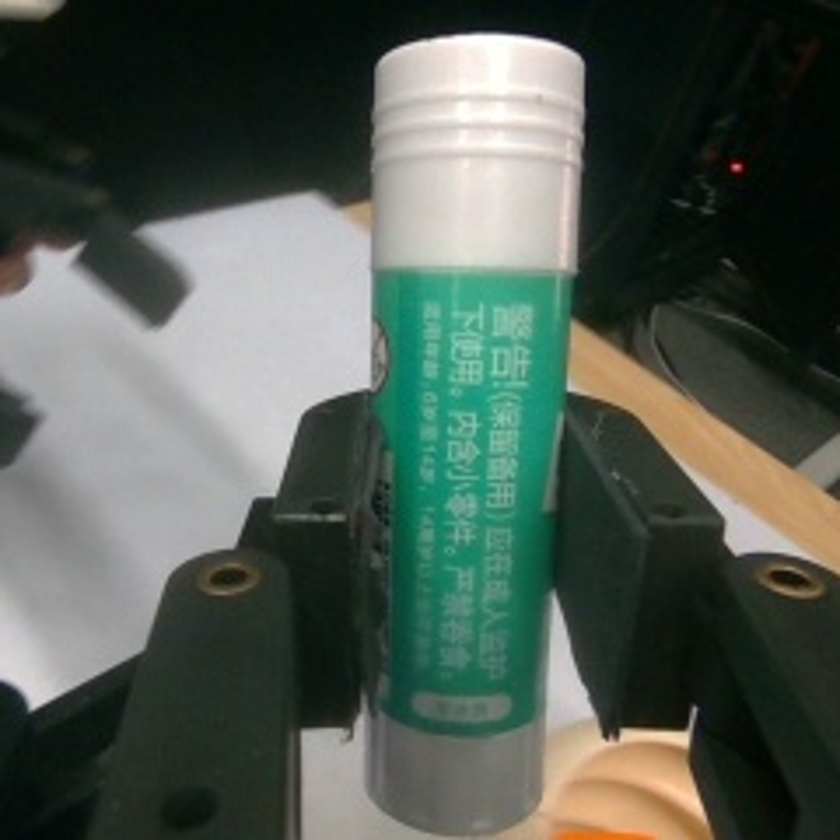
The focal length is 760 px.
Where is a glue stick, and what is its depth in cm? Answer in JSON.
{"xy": [477, 96], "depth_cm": 8.5}
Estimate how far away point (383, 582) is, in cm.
9.5
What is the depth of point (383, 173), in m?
0.091
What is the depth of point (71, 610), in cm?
30.4
